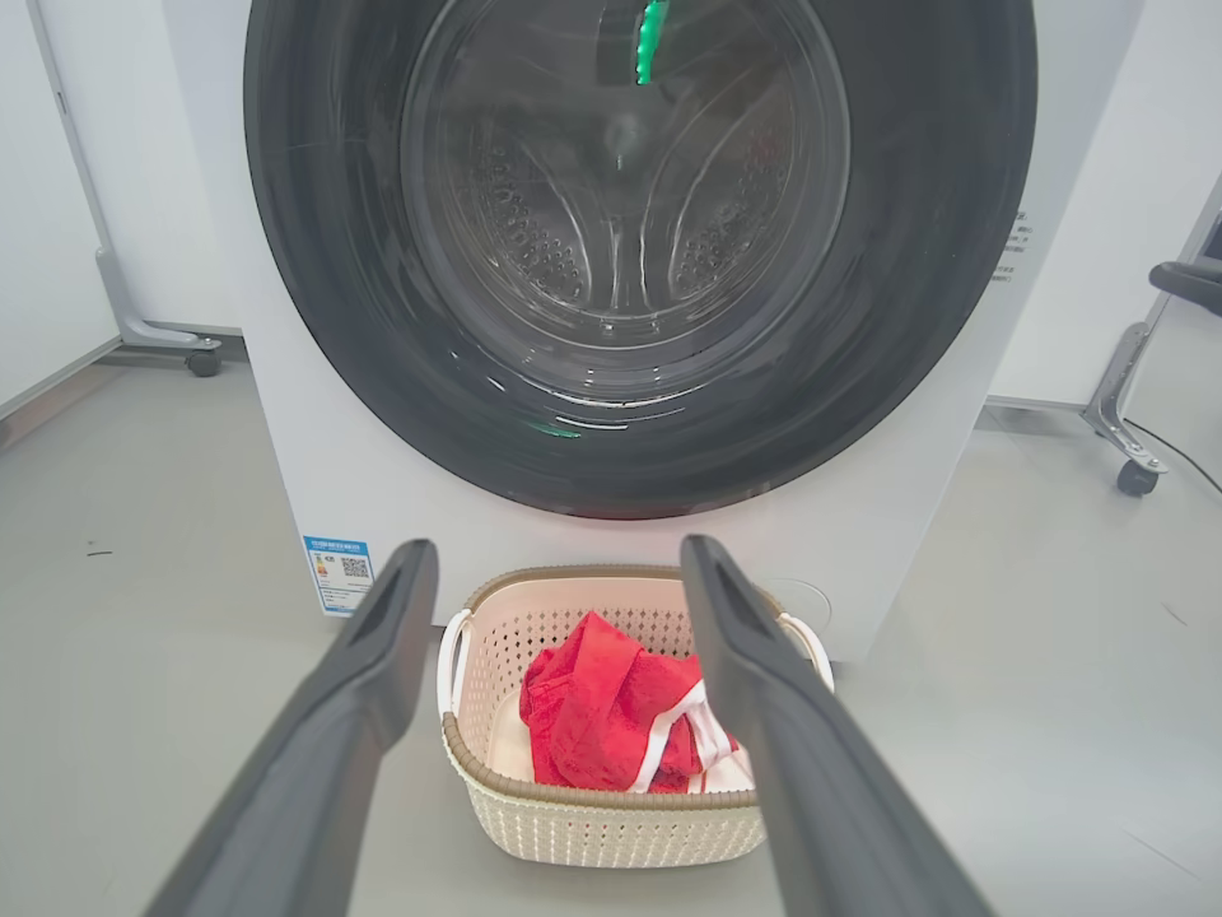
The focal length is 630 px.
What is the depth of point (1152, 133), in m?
0.845
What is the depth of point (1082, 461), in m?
1.095
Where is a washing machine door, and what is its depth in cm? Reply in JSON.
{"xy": [943, 256], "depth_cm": 38.5}
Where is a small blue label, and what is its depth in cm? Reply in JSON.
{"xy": [337, 575], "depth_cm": 65.0}
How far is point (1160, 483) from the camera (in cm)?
106.1
